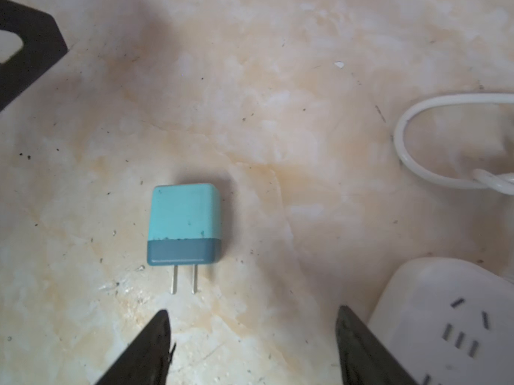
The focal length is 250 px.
Which way should the gripper move sideways to get away from the white socket block located at <469, 333>, left or right?
Answer: left
Given the teal plug, is the white socket block located at <469, 333> left or right of it in the image?
Answer: right
To reach the teal plug, which vertical direction in the picture must the white socket block located at <469, 333> travel?
Answer: up
